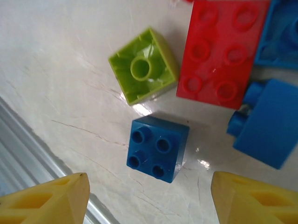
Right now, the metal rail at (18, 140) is 17.9 cm from the gripper tips.
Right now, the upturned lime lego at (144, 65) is 6.4 cm from the gripper tips.
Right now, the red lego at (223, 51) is 7.2 cm from the gripper tips.
